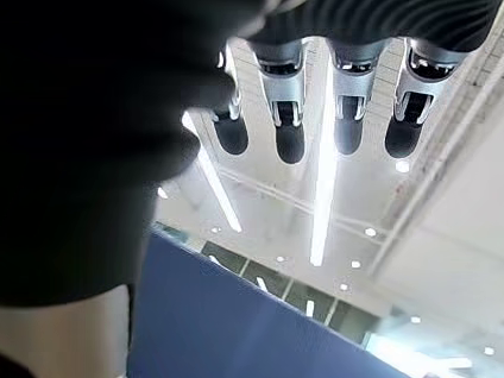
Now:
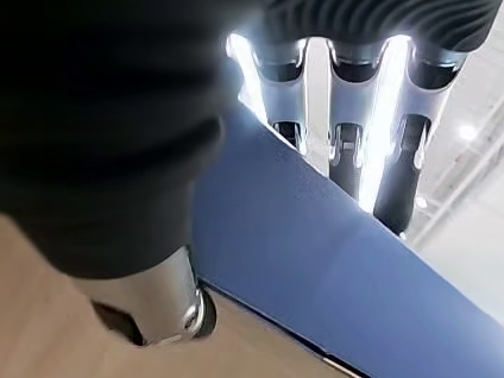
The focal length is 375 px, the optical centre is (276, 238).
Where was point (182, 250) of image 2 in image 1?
moved
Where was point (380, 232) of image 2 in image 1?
moved
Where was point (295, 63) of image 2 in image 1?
on the gripper
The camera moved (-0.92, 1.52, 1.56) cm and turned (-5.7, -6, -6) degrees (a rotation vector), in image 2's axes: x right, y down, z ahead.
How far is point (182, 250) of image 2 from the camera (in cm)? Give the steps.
In image 1: it moved, so can't triangulate
Depth by eye ≈ 7.9 cm
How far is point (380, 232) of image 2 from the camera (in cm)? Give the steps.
In image 1: it moved, so can't triangulate
Depth by eye ≈ 13.6 cm
